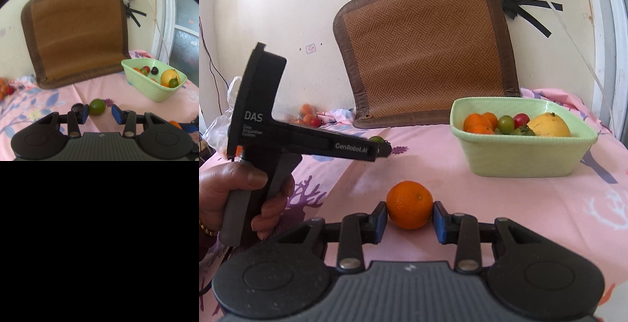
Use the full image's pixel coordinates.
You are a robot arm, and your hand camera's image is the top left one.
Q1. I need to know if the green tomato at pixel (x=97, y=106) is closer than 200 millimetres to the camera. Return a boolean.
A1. true

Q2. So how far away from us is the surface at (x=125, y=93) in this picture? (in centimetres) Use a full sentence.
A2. The camera sees the surface at (x=125, y=93) at a depth of 21.8 centimetres.

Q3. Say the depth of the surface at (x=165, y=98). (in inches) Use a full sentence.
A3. Along the camera's viewing axis, the surface at (x=165, y=98) is 7.0 inches out.

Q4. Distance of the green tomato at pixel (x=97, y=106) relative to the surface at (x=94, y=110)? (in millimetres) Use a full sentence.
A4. The distance separating the surface at (x=94, y=110) and the green tomato at pixel (x=97, y=106) is roughly 8 millimetres.

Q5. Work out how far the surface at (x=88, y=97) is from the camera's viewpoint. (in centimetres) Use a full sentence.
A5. The distance from the camera to the surface at (x=88, y=97) is 20.4 centimetres.

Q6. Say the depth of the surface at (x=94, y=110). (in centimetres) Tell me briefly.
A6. The surface at (x=94, y=110) is at a depth of 15.0 centimetres.

